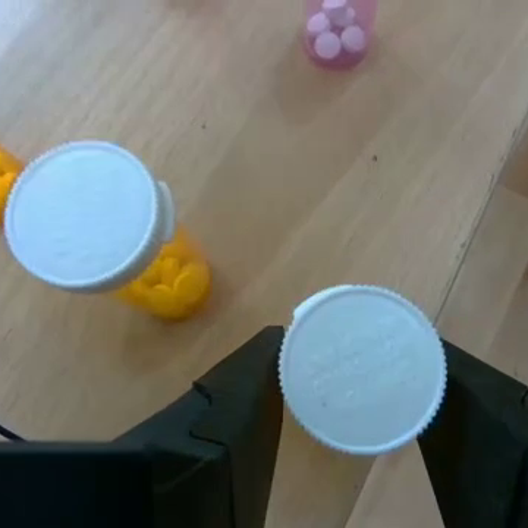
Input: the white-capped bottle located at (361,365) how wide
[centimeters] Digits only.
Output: 2.5
